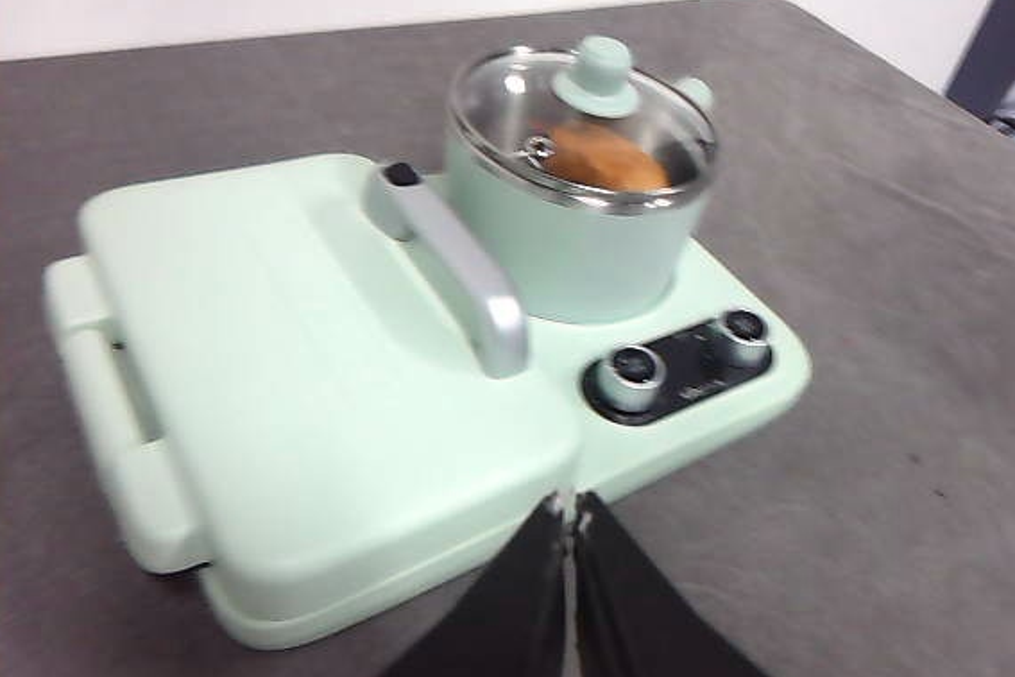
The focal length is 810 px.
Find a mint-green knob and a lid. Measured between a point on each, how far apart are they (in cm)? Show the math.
Mint-green knob: pixel (595, 86), depth ~ 44.3 cm
Lid: pixel (586, 128), depth ~ 46.8 cm
Difference in the image plane ~ 1.7 cm
Depth difference = 46.8 - 44.3 = 2.5 cm
Straight-line distance = sqrt(difference in the image plane**2 + depth difference**2) = sqrt(1.7**2 + 2.5**2) = 3.0 cm
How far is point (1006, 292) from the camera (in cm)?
69.4
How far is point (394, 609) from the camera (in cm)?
38.5
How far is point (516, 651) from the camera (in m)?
0.080
